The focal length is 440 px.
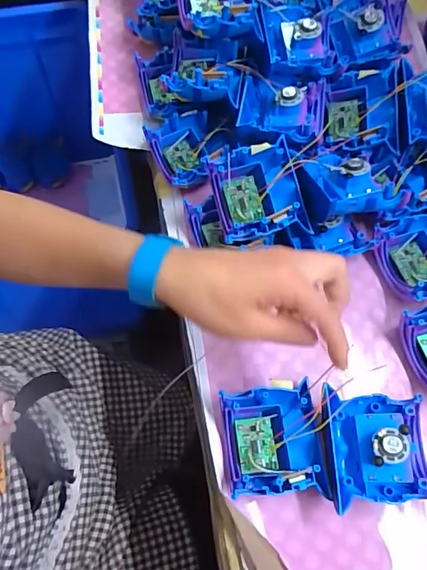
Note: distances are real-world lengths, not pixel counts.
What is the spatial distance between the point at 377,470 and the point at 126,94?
18.71 inches

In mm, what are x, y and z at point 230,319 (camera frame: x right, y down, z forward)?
(10, 22, 284)

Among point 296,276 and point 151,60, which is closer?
point 296,276

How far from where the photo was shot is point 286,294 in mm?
286

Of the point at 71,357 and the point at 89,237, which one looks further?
the point at 71,357

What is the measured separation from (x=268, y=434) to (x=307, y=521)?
7.6 centimetres

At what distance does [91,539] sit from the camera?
46.8 cm

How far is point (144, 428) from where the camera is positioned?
1.944 ft

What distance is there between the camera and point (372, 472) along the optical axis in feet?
1.14

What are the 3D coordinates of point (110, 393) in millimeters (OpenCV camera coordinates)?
(-139, 147, 583)

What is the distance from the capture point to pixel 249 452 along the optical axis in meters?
0.36

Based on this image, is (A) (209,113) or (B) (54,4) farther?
(B) (54,4)

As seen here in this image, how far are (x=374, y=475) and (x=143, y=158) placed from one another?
856mm

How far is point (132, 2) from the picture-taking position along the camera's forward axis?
58.0 centimetres

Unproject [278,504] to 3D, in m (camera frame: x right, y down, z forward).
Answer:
(0.053, 0.180, 0.358)

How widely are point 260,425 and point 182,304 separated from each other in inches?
5.53

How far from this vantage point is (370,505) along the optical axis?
364mm

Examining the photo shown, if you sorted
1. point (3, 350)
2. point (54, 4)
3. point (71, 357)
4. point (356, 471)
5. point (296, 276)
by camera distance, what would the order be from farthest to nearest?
point (54, 4), point (71, 357), point (3, 350), point (356, 471), point (296, 276)

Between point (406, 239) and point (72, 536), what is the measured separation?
1.472 ft

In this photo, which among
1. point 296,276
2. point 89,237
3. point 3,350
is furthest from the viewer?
point 3,350

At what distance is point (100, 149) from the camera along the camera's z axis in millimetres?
1017

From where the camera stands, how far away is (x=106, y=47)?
1.830 ft

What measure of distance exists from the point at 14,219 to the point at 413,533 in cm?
40.0
